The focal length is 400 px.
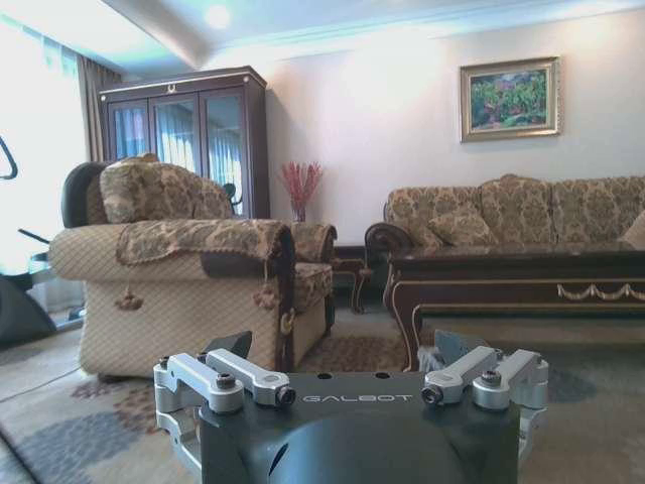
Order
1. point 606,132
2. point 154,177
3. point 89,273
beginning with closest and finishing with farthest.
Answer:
point 89,273 < point 154,177 < point 606,132

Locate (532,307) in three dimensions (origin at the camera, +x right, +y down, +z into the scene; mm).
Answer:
(750, 209, 1415)

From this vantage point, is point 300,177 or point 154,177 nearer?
point 154,177

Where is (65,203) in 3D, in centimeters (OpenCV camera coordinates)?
(-96.1, -17.0, 145.9)

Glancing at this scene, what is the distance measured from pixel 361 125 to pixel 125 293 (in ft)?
8.763

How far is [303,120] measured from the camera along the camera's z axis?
142.58 inches

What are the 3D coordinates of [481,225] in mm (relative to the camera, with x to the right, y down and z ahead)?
(1159, -173, 2910)

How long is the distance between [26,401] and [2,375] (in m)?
0.443

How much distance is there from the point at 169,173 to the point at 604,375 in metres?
2.035

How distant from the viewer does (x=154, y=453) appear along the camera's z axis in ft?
3.568

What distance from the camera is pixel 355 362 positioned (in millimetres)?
1799

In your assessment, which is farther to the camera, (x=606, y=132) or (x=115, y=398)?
(x=606, y=132)

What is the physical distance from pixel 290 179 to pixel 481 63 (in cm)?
187.0

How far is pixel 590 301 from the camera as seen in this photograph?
1390 millimetres

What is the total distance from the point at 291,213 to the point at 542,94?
2.320m

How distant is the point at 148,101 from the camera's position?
3504 millimetres

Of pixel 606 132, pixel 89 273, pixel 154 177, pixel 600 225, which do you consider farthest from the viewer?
pixel 606 132

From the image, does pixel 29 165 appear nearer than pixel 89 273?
No

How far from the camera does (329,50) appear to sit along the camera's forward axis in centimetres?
354.6

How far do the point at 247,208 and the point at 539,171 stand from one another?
2436 mm

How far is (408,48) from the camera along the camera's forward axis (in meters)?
3.400

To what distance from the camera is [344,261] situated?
278.3cm

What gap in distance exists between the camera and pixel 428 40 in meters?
3.362
